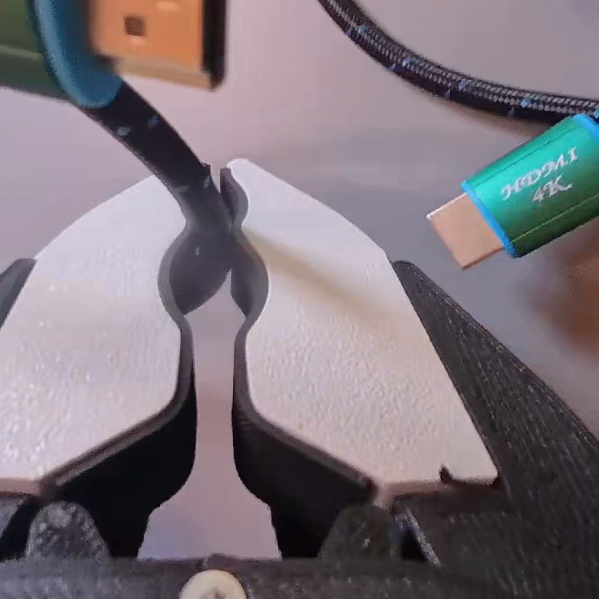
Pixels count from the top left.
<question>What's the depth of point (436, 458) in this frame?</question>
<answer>73 millimeters</answer>
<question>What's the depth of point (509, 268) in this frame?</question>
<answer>147 millimeters</answer>
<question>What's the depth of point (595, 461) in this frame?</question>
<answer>75 millimeters</answer>
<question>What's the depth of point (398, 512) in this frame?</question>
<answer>68 millimeters</answer>
